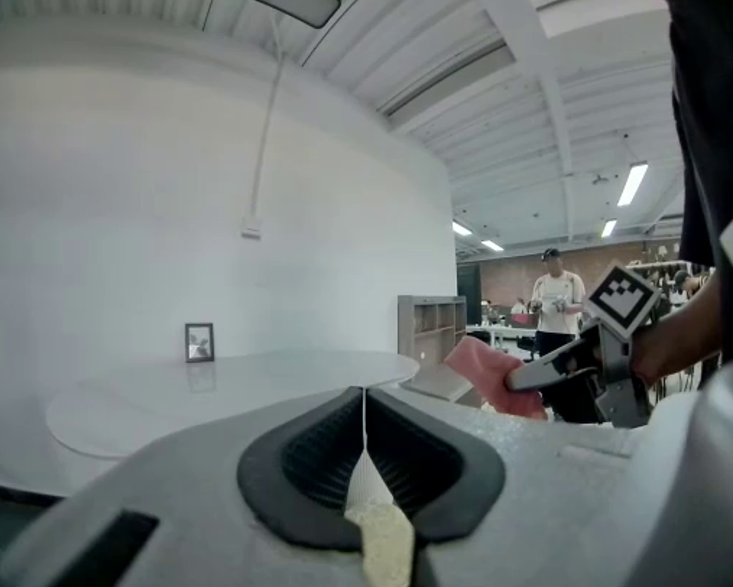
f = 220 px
Measure the point at x=292, y=389 to the cloth at x=487, y=373, straight line. (Unit: meters) Roughly is fine. Number only.
Answer: 0.53
In three-dimensional space, how far apart are the point at x=179, y=227 and the point at x=408, y=181, in meters? Roughly is fine. Number only.
Answer: 1.68
Which is closer to where the photo was taken from, the point at x=511, y=268 or the cloth at x=487, y=373?
Answer: cloth at x=487, y=373
What's the camera depth reading for the point at x=512, y=119, in meters? Roughly is fine. Number only.
Answer: 1.44
what depth is the point at x=292, y=389 at
(Unit: meters) Roughly is fine. Number only.
Answer: 0.59
